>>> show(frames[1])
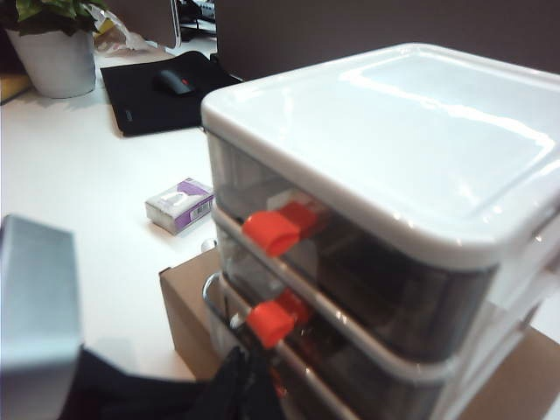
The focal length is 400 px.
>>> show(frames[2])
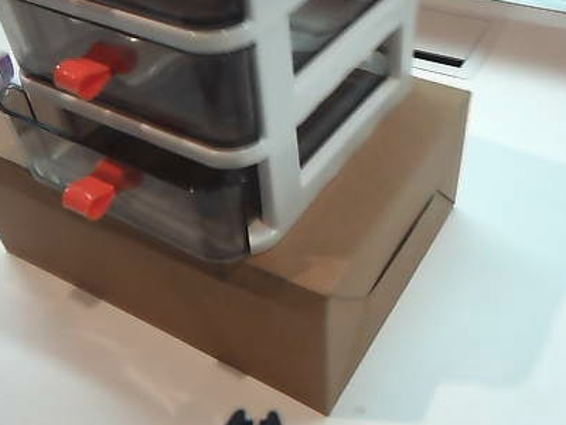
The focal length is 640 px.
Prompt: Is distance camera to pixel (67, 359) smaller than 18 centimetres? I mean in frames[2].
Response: No.

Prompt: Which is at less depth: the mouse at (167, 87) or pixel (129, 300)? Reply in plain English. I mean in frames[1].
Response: Measured from the camera, the closer of the mouse at (167, 87) and pixel (129, 300) is pixel (129, 300).

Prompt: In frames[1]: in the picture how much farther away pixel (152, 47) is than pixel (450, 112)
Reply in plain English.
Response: Pixel (152, 47) is farther from the camera than pixel (450, 112) by 97.0 centimetres.

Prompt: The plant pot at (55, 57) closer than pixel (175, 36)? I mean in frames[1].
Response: Yes.

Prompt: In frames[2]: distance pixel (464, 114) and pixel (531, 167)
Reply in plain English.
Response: Pixel (464, 114) and pixel (531, 167) sit about 11.2 centimetres from each other.

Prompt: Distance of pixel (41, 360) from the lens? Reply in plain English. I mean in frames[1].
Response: Looking through the camera, pixel (41, 360) is about 10.6 centimetres away.

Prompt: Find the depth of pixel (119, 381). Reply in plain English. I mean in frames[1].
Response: The photo places pixel (119, 381) at a depth of 17.2 centimetres.

